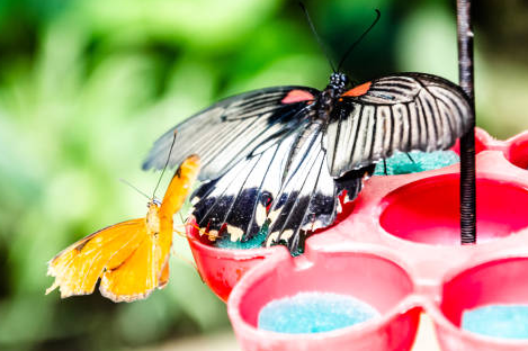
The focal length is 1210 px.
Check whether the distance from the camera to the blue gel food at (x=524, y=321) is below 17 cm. no
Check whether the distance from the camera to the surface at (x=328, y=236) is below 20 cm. no
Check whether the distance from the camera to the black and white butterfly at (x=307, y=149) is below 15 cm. no
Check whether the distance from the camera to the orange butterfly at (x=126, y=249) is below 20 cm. no
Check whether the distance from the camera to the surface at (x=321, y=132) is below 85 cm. yes
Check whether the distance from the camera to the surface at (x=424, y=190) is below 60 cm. yes
